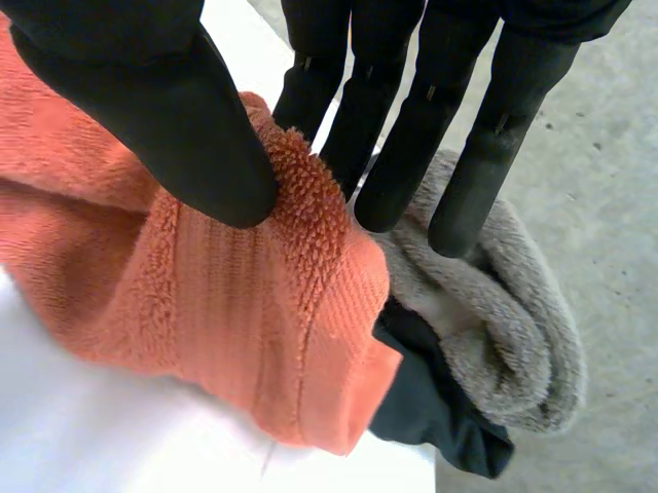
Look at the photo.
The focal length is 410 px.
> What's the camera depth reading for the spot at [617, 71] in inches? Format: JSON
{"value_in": 20.9}
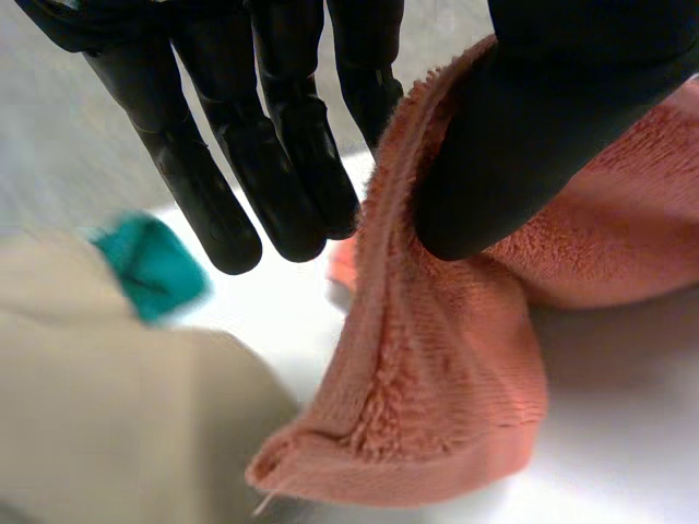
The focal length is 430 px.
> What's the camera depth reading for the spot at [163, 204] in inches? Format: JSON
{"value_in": 27.4}
